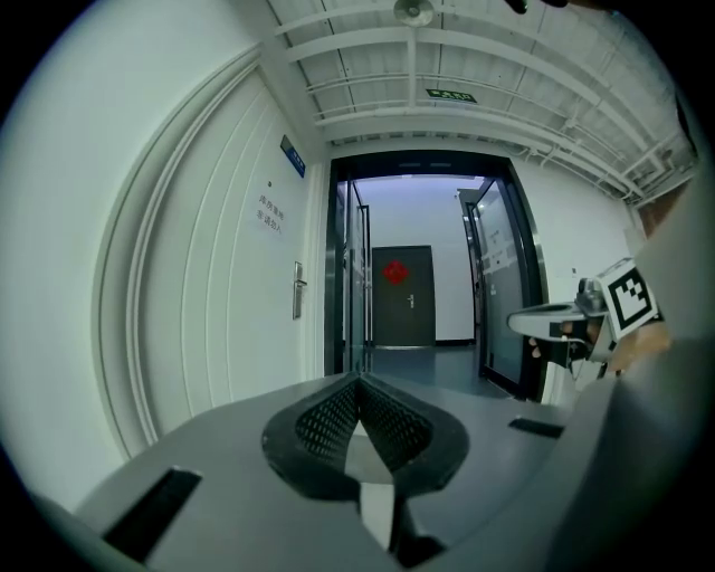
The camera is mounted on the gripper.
- Say whether point [380, 316] is located less than 700 cm from the camera that shot this. Yes or no?
= yes
- Tell me if the red ornament at [393, 272] is beyond 200 cm from the camera. Yes or no?
= yes
- Checking: how far is point [444, 366] from my camera right now in cm? Round it. Just the number.
= 230
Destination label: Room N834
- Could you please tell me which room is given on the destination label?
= The label gives the room as N834.
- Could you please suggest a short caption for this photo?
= Gripper's view through an open doorway
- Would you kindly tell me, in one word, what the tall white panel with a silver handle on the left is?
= Door
- what is distance between point [355, 183] and the red ornament at [393, 272]
Use cm. Round it. Just the number.
= 251
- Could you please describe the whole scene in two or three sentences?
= This is a wide-angle view of an indoor corridor with white walls and exposed white beams and pipes overhead. A white door with a notice is on the left, and an open dark-framed glass doorway in the middle leads to a dark door with a red decoration. A gripper's dark jaws are at the bottom, and a hand holding a device with a black-and-white square marker is on the right.
